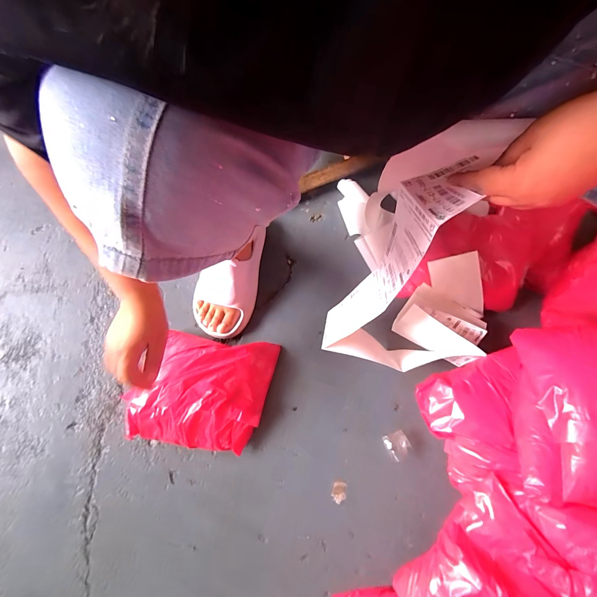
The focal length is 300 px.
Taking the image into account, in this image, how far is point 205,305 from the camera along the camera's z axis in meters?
0.532

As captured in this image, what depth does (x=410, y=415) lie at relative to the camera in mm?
501

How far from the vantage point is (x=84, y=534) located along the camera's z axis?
1.507 ft

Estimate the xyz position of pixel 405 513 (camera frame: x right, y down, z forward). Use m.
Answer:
(0.163, 0.330, 0.460)

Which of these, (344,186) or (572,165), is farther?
(344,186)

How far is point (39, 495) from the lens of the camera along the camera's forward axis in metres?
0.476

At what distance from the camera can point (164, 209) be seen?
0.563 feet

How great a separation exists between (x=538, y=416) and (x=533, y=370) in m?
0.051

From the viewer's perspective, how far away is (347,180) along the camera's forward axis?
62.9 centimetres

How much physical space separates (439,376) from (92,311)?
0.617 m

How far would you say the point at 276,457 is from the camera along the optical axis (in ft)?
1.601

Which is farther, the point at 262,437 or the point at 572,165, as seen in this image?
the point at 262,437

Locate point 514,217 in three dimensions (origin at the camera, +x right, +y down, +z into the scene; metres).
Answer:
(0.377, -0.142, 0.525)

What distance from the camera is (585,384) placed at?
31.5cm

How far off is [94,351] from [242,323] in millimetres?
275

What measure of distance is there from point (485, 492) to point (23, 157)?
0.652 m

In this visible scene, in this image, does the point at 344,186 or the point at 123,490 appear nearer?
the point at 123,490

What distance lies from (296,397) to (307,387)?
0.026 metres

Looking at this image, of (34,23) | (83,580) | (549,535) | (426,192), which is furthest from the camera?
(83,580)

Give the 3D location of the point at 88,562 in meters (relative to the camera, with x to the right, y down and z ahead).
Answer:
(-0.313, 0.393, 0.448)

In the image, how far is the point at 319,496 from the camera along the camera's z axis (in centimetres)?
47.0

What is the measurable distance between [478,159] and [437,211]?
3.29 inches

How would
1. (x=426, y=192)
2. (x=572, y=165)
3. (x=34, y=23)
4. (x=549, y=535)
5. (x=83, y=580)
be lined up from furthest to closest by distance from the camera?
(x=83, y=580) > (x=549, y=535) > (x=426, y=192) > (x=572, y=165) > (x=34, y=23)
